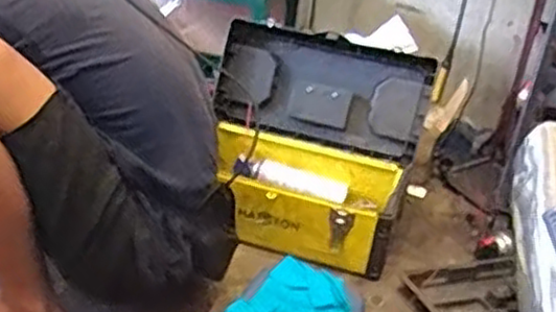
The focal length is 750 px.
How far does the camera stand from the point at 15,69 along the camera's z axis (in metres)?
0.934

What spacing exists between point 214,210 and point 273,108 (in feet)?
1.932

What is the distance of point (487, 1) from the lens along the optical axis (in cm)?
199.4

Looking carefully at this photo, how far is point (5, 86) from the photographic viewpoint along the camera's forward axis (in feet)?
3.068

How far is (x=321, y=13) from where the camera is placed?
2137 mm

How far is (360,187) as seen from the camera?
1.687 metres

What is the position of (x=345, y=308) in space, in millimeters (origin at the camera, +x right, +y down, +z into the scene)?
(100, 226, 1106)

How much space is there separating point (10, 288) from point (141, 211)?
0.753 feet

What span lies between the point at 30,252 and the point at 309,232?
1.895 feet

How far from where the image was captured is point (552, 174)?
3.564ft

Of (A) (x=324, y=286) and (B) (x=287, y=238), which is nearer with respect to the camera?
(A) (x=324, y=286)

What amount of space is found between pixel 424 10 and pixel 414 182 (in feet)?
1.529

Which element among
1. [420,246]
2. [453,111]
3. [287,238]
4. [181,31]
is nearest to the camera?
[287,238]

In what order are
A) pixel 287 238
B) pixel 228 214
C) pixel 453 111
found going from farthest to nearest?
pixel 453 111
pixel 287 238
pixel 228 214

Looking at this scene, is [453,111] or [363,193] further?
[453,111]

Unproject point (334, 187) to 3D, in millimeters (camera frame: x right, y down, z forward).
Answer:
(127, 71, 1699)

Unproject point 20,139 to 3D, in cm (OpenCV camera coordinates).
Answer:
(-33.7, -2.2, 97.7)

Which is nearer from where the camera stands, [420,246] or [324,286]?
[324,286]

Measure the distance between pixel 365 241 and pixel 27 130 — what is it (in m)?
0.715

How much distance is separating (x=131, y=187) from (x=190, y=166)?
0.106 metres

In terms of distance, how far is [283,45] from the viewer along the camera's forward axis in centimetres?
174.0

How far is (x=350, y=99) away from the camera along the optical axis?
5.724 ft

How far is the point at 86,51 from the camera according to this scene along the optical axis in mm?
1065
